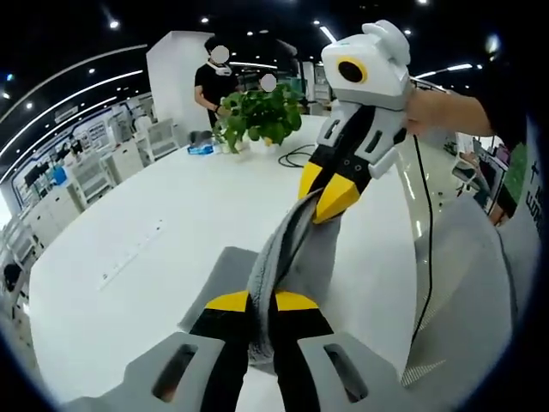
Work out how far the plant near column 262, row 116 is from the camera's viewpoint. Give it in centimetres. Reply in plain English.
The camera is separated from the plant near column 262, row 116 by 60.8 cm.
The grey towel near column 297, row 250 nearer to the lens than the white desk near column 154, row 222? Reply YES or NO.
YES
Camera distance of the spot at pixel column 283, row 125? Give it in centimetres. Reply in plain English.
The distance from the camera to the spot at pixel column 283, row 125 is 61.2 cm.
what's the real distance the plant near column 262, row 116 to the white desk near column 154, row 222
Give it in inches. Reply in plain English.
Measured point to point, the plant near column 262, row 116 and the white desk near column 154, row 222 are 20.0 in apart.
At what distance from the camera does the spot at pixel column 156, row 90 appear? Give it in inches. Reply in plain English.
The distance from the camera to the spot at pixel column 156, row 90 is 97.4 in.
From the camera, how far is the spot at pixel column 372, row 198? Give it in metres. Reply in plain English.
The spot at pixel column 372, row 198 sits 0.449 m from the camera.
